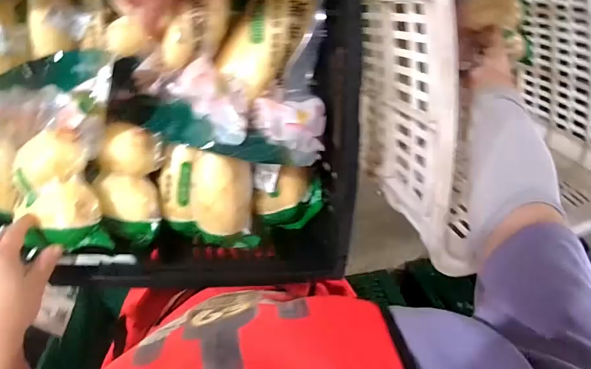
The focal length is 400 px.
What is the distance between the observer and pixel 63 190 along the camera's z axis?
36.9cm

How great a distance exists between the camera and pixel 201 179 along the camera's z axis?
446mm

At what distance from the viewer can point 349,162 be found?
40.8 cm

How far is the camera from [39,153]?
1.190 feet

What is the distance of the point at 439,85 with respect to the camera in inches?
12.18

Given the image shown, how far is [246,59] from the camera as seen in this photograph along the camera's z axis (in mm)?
396

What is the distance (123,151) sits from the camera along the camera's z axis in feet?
1.324

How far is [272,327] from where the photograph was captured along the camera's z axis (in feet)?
0.838

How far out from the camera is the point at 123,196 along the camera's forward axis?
1.366ft
